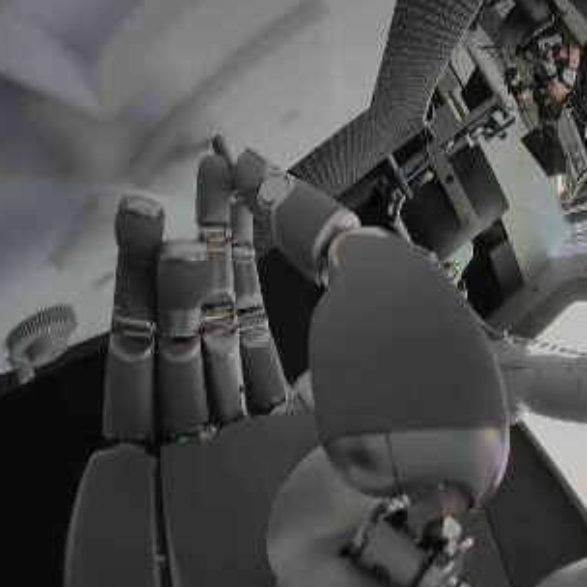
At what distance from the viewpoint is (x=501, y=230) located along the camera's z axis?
2.630 m

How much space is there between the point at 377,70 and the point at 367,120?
0.108 metres

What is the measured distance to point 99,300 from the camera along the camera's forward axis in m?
0.201

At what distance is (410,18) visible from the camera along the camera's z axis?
13.0 cm

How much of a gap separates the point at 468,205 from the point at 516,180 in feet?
8.214

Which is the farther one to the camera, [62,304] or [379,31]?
[62,304]

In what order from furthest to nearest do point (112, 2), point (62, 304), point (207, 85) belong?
1. point (62, 304)
2. point (207, 85)
3. point (112, 2)

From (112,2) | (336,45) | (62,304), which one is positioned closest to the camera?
(112,2)

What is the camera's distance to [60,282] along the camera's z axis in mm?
131

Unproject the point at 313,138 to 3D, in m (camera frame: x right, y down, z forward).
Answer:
(0.018, -0.112, 0.216)

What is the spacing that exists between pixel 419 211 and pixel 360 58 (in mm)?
1154

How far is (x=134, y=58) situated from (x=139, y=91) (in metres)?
0.014

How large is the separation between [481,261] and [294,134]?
3584 mm

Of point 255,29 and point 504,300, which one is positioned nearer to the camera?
point 255,29

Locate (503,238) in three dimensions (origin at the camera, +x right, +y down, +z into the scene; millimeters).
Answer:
(2666, -493, 2642)

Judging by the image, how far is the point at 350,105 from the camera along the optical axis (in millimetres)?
203

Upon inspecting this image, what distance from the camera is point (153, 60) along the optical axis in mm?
65

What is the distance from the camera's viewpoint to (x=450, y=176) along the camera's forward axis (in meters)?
1.019

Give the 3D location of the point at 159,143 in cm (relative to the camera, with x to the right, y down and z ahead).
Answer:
(-6.2, -5.4, 10.2)

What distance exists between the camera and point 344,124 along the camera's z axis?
9.25 inches

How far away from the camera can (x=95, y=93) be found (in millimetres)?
60

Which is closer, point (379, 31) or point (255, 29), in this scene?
point (255, 29)

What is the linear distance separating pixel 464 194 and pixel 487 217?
180 mm
